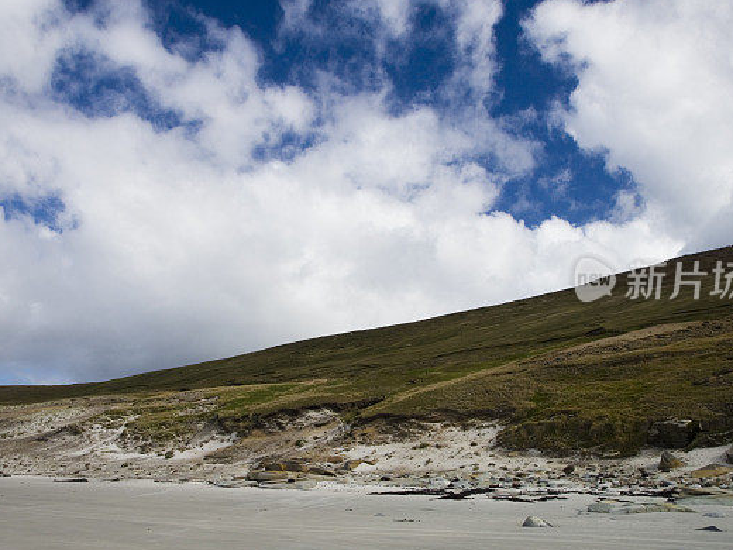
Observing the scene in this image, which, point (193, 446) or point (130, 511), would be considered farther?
point (193, 446)

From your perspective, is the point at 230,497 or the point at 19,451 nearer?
the point at 230,497

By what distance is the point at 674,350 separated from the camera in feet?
133

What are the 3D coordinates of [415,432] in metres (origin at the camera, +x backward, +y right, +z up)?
(-32.72, 2.68, -9.04)

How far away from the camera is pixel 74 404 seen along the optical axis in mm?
70001

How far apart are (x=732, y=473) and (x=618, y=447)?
22.1 ft

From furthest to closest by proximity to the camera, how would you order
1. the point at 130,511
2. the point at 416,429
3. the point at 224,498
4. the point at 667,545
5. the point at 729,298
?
the point at 729,298 > the point at 416,429 > the point at 224,498 > the point at 130,511 > the point at 667,545

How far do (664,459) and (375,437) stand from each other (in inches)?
625

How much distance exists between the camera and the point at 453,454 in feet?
92.7

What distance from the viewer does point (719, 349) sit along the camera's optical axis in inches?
1479

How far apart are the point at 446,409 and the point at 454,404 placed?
0.92 m

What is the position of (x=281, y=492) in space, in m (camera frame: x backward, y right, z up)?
(-18.32, -2.83, -7.14)

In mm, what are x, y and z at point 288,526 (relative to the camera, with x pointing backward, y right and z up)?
(-10962, -1552, -4928)

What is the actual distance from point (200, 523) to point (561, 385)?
29.8 meters

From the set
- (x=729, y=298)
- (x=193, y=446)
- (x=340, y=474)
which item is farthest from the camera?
(x=729, y=298)

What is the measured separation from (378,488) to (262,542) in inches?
424

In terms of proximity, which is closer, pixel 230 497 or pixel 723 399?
pixel 230 497

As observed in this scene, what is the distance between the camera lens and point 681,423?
2415 cm

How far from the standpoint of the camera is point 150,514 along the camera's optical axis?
13.1 m

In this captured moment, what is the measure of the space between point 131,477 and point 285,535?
20.7 meters

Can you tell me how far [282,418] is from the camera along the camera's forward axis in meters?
41.1

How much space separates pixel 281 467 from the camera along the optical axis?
25059 millimetres

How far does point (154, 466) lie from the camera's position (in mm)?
32702
